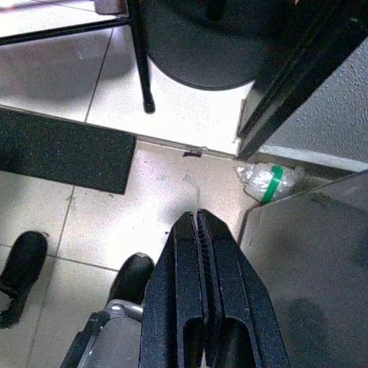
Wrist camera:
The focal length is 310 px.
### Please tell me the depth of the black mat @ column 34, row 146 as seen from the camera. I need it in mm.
634 millimetres

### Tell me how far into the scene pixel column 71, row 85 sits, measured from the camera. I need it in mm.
658 millimetres

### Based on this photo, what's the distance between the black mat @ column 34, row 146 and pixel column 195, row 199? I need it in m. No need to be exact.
0.36 metres

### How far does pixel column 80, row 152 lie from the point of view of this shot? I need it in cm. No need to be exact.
64 centimetres

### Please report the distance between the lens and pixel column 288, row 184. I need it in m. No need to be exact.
0.62 metres

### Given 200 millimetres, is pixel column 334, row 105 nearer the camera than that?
no

